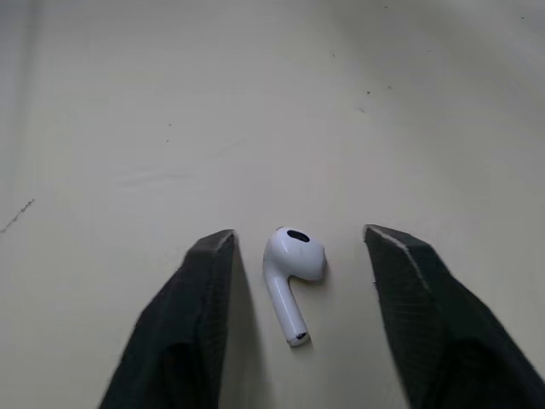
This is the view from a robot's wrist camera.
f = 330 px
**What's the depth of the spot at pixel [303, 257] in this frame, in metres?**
0.095 metres

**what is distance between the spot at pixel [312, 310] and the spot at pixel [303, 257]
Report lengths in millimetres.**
16 millimetres

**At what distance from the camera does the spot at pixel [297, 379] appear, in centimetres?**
8.7 centimetres

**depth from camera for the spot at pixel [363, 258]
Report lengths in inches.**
4.0 inches

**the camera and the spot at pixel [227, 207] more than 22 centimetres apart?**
no

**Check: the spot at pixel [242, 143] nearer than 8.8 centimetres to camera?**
no

